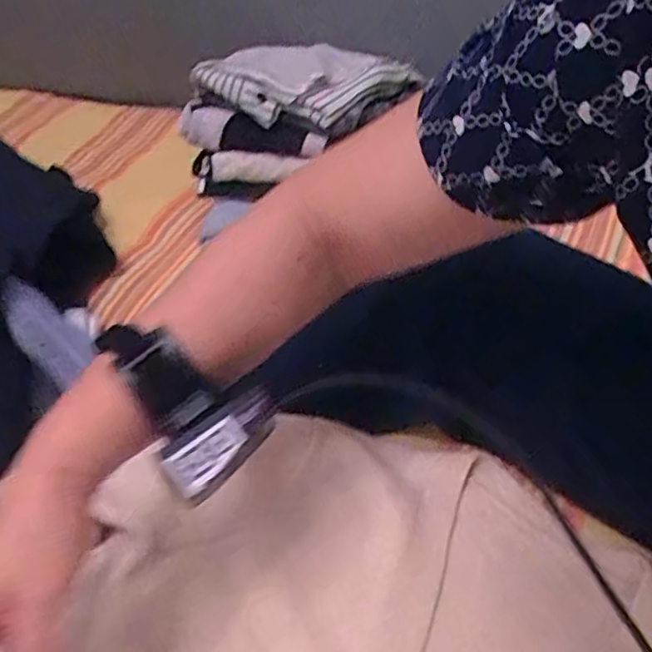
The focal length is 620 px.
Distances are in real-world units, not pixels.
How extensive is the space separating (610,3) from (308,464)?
371 mm

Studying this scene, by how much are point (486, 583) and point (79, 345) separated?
41.9 cm

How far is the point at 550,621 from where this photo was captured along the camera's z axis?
1.365 feet

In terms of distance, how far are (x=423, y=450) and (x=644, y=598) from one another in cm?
18.2

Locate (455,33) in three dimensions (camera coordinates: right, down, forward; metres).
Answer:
(0.193, -0.437, 0.929)

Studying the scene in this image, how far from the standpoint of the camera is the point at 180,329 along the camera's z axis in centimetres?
33.7

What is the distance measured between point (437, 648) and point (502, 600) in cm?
5.8

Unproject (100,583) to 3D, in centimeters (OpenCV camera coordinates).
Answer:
(-16.2, 18.5, 44.8)

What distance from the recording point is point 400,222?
35.1 centimetres

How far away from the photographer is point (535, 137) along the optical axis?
25.5 cm

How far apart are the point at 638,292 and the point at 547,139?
0.271 m

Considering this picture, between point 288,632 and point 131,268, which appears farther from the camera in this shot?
point 131,268

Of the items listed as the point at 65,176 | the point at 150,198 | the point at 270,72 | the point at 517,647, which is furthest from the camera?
the point at 150,198

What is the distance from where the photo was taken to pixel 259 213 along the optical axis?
0.359 metres

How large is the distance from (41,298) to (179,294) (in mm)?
348

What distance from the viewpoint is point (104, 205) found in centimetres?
85.6

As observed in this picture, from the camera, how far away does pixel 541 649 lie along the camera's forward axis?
40.2 cm

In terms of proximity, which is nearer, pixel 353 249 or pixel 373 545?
pixel 353 249

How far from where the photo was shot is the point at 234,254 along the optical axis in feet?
1.150

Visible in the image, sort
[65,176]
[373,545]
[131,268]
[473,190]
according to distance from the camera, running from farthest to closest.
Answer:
1. [65,176]
2. [131,268]
3. [373,545]
4. [473,190]

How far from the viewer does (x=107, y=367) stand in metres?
0.330

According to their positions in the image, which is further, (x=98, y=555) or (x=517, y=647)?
(x=98, y=555)

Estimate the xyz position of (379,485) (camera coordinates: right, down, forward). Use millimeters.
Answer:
(41, 122, 478)
